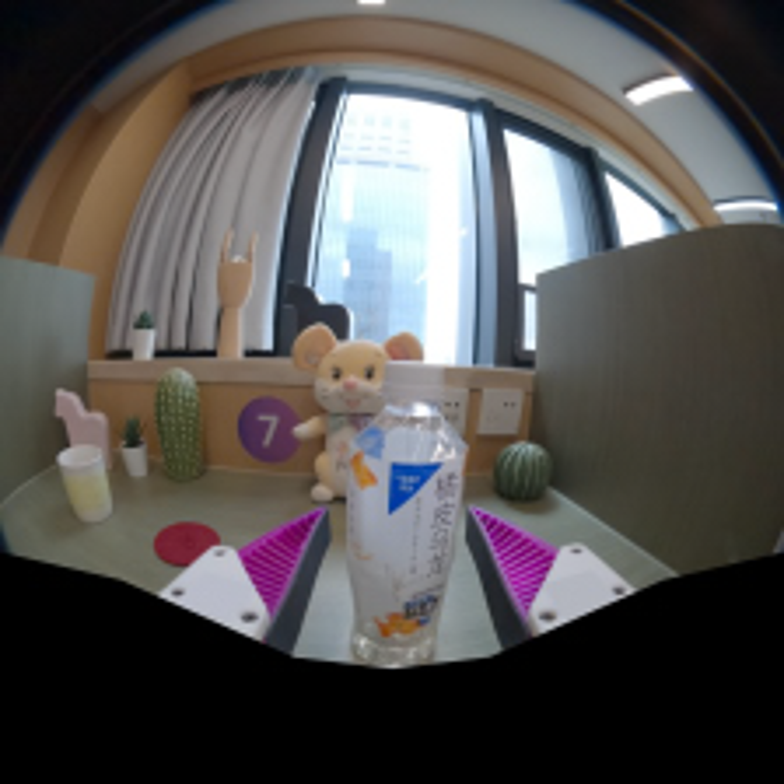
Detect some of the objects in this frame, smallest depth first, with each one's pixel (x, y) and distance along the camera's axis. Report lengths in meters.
red round coaster: [183, 544], 0.252 m
tall green cactus: [176, 411], 0.391 m
mouse plush toy: [348, 376], 0.412 m
round green cactus: [523, 470], 0.425 m
small potted plant: [145, 323], 0.451 m
white power socket: [453, 404], 0.533 m
wooden hand model: [232, 274], 0.534 m
white power socket: [498, 407], 0.547 m

